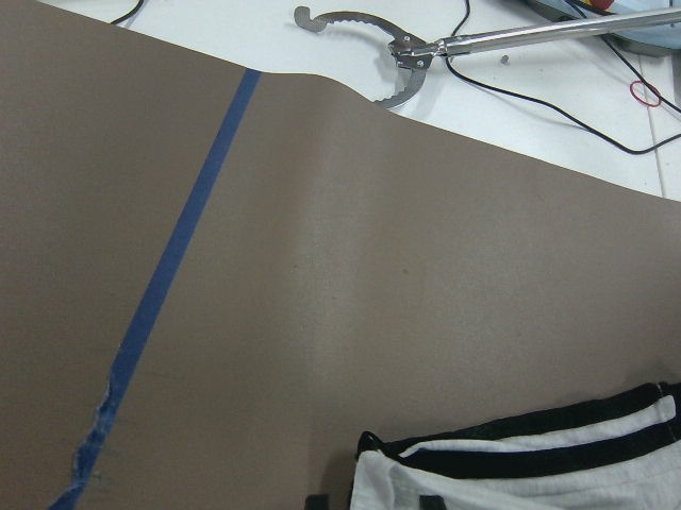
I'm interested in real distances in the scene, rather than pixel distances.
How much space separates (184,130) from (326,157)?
0.278ft

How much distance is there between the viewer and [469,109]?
1.668ft

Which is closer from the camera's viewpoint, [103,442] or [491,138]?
[103,442]

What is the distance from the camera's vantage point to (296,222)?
27.7cm

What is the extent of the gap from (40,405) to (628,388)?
292 mm

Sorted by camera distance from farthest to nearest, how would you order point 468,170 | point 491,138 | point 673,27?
1. point 673,27
2. point 491,138
3. point 468,170

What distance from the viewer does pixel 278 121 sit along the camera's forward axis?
12.14 inches

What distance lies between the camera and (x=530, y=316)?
280 millimetres

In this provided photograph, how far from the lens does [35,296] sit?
0.747 ft

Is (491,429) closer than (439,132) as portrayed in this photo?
Yes

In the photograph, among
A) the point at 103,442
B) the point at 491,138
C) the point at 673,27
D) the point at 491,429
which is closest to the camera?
the point at 103,442

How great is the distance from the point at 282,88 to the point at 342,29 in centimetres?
24.6

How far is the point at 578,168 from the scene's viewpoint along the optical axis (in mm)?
503

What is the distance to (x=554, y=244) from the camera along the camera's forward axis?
0.309 meters

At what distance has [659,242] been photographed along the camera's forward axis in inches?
12.93

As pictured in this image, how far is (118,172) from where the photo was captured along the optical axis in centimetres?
26.8

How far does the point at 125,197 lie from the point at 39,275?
0.187 ft

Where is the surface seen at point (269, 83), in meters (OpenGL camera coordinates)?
(-0.046, 0.114, -0.323)

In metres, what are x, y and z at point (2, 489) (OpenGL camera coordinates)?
(-0.131, -0.090, -0.191)

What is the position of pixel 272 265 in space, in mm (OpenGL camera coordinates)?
(-36, -4, -261)

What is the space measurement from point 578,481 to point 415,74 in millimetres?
381

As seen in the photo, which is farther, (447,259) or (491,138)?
(491,138)

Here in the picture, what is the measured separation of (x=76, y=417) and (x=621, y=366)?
0.278 metres
